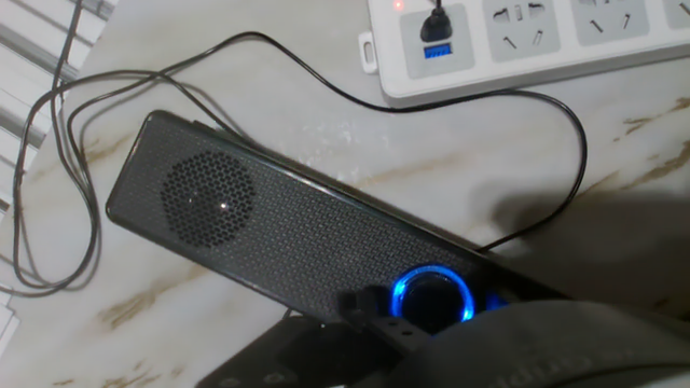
camera-nearest of the spot at pixel (506, 64) and the spot at pixel (321, 30) ... The spot at pixel (506, 64).
the spot at pixel (530, 271) distance from viewpoint ... 10.6 inches.
est. distance the spot at pixel (25, 255) to the spot at pixel (506, 64) ... 11.8 inches.
3D distance between the spot at pixel (598, 71) and the spot at pixel (321, 30) ... 6.1 inches.
depth reading for the spot at pixel (25, 255) ... 11.8 inches.
the spot at pixel (617, 121) distance to camera ... 10.5 inches.
estimated 3D distance, the spot at pixel (617, 121) to the spot at pixel (302, 68) ... 7.0 inches.
